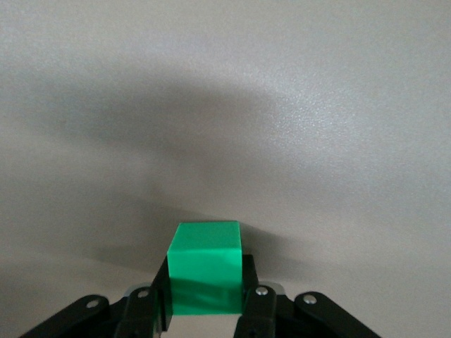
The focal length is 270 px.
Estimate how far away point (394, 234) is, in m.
0.15
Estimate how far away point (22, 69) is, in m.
0.14
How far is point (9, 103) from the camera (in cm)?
14.6
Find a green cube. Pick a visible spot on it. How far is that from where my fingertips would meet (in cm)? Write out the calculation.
Where the fingertips would meet: pixel (209, 269), depth ≈ 16.4 cm
Green cube: pixel (204, 253), depth ≈ 12.7 cm
Ahead = object depth − fingertip depth = 12.7 − 16.4 = -3.7 cm
Right of the fingertips ≈ 0.0 cm
Down from the fingertips ≈ -2.1 cm
Straight-line distance = √(ahead² + right² + down²) = √((-3.7)² + 0.0² + (-2.1)²) = 4.3 cm
